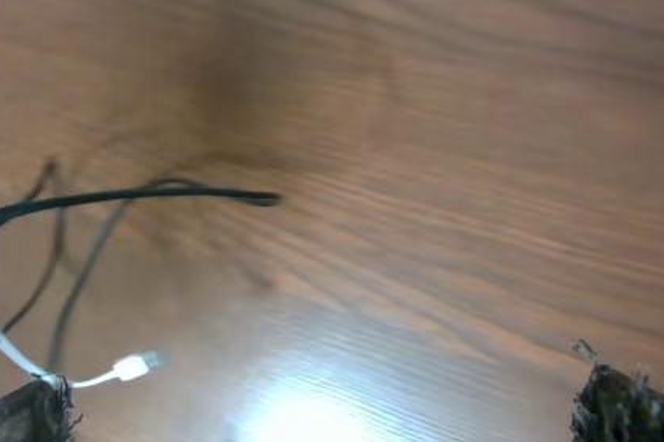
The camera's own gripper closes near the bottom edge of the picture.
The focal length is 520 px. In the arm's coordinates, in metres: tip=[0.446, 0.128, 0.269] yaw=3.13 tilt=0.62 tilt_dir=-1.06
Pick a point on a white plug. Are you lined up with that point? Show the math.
White plug: pixel (128, 371)
Where the gripper would land if it went straight down: (441, 327)
Error right in the image ≈ -0.263 m
Error up in the image ≈ -0.046 m
Image right, in the arm's axes = (cos(yaw), sin(yaw)) = (cos(3.13), sin(3.13)) = (-1.000, 0.012)
Image up, in the arm's axes = (-sin(yaw), cos(yaw)) = (-0.012, -1.000)
Move = error right × image right + error up × image up = -0.263 × (-1.000, 0.012) + (-0.046) × (-0.012, -1.000) = (0.264, 0.043) m
New position = tip + move = (0.446, 0.128) + (0.264, 0.043) = (0.710, 0.171) m
Length of the move = √(0.264² + 0.043²) = 0.267 m
Lined up (within 0.02 m)? 0.267 ≥ 0.02, so no
